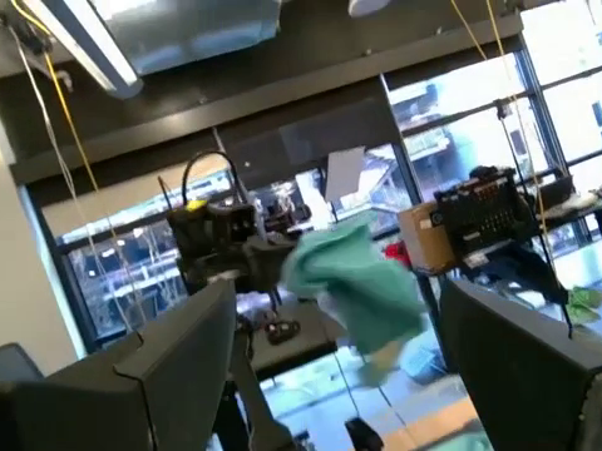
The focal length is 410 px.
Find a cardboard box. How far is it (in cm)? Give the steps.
Position in the image: (424, 236)
Endpoints: (415, 207), (435, 269)
Apparent size = sqrt((435 - 415)^2 + (269 - 207)^2) = 65 px
Physical size: about 37.6 cm
Depth = focal length * physical size / apparent size = 410 * 37.6 / 65 = 237.2 cm
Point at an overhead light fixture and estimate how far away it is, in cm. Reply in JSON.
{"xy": [69, 18], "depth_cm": 163.7}
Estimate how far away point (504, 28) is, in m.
3.871
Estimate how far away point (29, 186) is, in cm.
337.5
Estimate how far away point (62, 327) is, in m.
3.227
